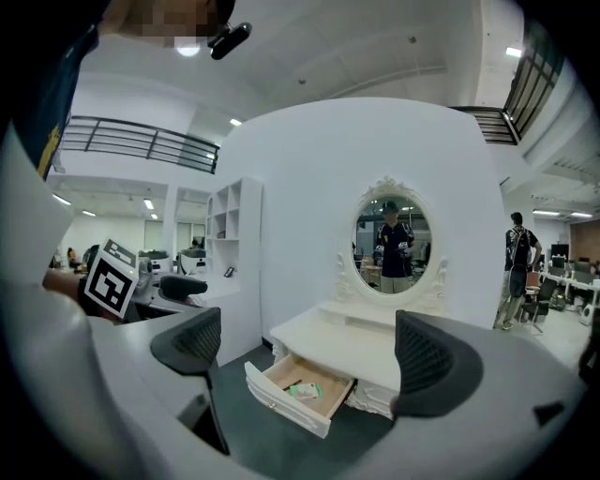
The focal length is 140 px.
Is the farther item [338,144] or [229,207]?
[229,207]

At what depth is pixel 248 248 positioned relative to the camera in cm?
147.4

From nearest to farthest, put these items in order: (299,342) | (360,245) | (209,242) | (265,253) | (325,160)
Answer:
(299,342), (360,245), (325,160), (265,253), (209,242)

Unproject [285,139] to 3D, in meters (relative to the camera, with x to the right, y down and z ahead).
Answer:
(-0.188, -1.148, 1.385)

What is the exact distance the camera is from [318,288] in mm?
1079

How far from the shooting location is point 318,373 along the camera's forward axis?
54.4 cm

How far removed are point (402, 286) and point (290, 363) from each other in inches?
29.44

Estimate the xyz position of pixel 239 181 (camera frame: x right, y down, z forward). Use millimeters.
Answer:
(-693, -666, 1427)

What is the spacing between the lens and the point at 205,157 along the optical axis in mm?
3000

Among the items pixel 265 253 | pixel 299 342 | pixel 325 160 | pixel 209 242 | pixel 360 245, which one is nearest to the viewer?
pixel 299 342

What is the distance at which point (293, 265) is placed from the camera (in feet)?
4.107

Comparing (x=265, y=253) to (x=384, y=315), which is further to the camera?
(x=265, y=253)

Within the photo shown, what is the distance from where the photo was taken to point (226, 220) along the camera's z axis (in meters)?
1.556

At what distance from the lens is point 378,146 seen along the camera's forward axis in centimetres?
78.9

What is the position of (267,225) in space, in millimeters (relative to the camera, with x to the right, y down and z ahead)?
(-375, -175, 1505)

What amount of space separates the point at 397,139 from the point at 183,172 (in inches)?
152.36

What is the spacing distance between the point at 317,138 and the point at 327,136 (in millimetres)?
110

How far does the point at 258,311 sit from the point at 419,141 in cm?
214.2

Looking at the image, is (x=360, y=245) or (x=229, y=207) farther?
(x=229, y=207)

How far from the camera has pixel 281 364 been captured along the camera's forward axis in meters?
0.559

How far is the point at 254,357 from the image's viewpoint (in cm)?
131.9

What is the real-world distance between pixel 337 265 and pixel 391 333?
525mm

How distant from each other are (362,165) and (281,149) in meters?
0.986
